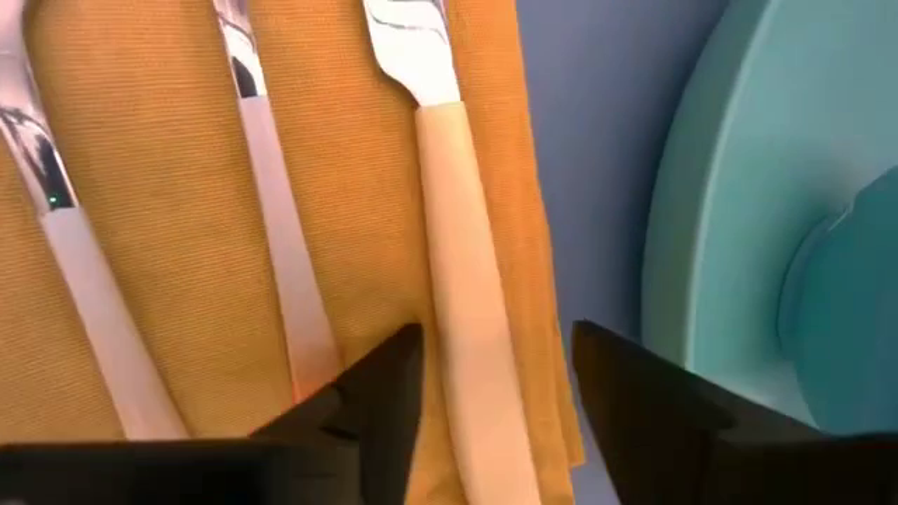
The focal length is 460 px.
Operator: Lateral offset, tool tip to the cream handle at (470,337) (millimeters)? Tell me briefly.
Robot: From here, 6 millimetres to the left.
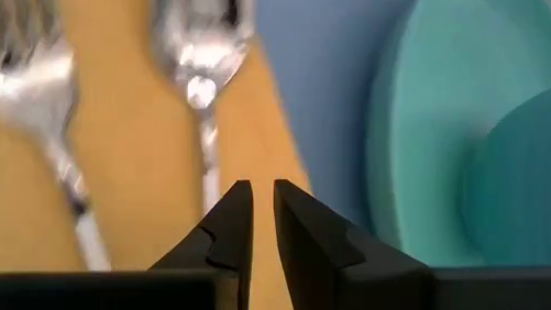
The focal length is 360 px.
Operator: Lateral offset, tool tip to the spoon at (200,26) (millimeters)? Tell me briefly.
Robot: From here, 20 millimetres to the left.
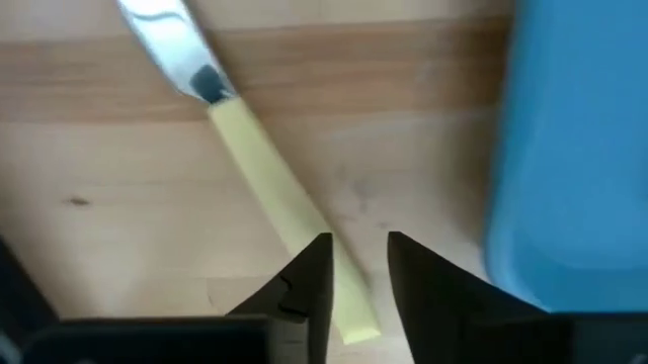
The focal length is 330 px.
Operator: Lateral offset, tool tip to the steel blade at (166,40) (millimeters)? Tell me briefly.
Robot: From here, 57 millimetres to the left.
